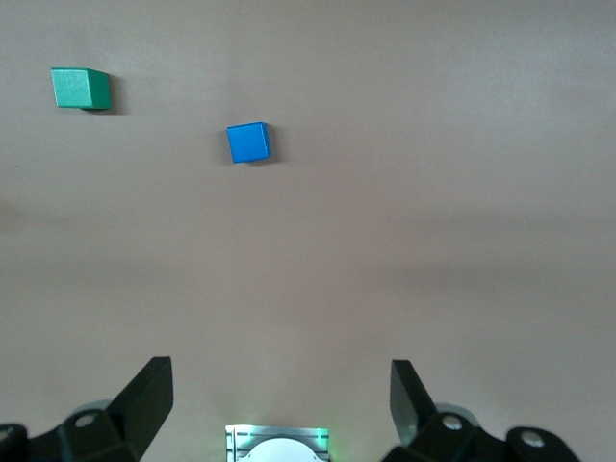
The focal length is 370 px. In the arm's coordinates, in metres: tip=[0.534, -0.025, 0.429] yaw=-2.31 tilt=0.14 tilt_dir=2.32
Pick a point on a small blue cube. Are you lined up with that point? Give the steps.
Small blue cube: pixel (250, 143)
Where the gripper would land: (303, 201)
Gap right in the image ≈ -0.070 m
Gap up in the image ≈ 0.089 m
Image right, in the arm's axes = (cos(yaw), sin(yaw)) = (cos(-2.31), sin(-2.31)) = (-0.674, -0.739)
Image up, in the arm's axes = (-sin(yaw), cos(yaw)) = (0.739, -0.674)
Move = gap right × image right + gap up × image up = -0.070 × (-0.674, -0.739) + 0.089 × (0.739, -0.674) = (0.113, -0.008) m
New position = tip + move = (0.534, -0.025) + (0.113, -0.008) = (0.647, -0.033) m
Length of the move = √(0.113² + (-0.008)²) = 0.113 m
Lined up (within 0.02 m)? 0.113 ≥ 0.02, so no
